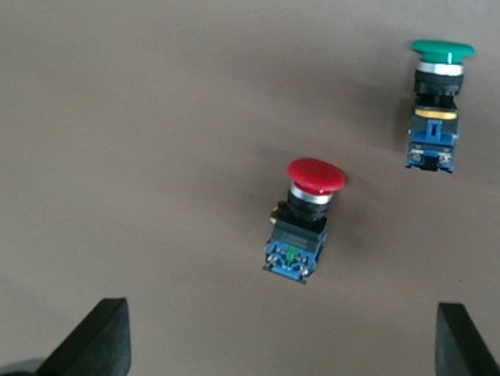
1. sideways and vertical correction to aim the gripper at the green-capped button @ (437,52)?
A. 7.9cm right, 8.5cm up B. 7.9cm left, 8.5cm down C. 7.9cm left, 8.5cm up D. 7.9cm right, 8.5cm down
A
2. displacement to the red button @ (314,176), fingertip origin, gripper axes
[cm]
0.7cm right, 0.6cm up, 17.8cm forward
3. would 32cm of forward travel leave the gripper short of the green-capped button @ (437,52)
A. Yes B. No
B
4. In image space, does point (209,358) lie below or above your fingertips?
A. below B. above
A
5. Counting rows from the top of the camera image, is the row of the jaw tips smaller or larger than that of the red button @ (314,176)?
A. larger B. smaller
A
